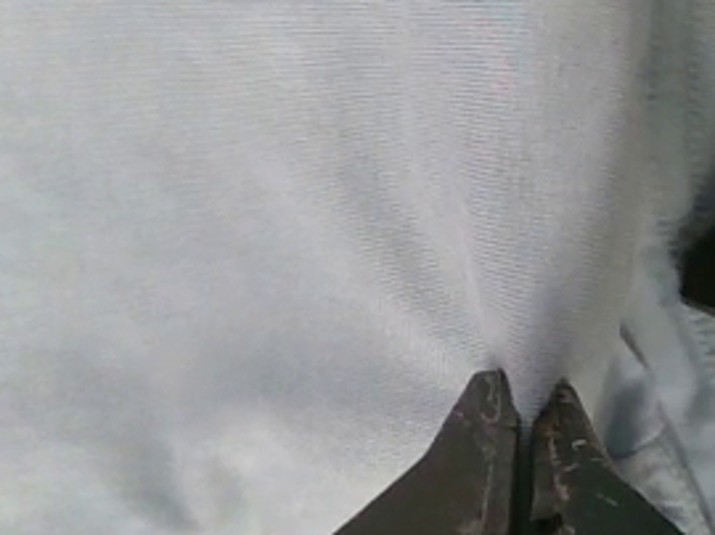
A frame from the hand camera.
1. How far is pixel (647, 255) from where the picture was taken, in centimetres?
Its depth is about 18.7 centimetres.
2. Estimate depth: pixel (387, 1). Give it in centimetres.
Its depth is about 18.9 centimetres.
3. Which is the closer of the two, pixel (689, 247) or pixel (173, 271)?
Pixel (689, 247) is the nearer one.
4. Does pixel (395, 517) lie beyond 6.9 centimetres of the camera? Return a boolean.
True
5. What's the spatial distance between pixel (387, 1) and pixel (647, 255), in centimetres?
Close to 6.6 centimetres.
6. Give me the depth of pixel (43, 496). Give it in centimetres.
It's about 24.4 centimetres away.
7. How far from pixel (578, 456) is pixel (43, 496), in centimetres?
Close to 16.4 centimetres.
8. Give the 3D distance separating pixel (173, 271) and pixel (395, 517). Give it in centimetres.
The distance is about 13.7 centimetres.
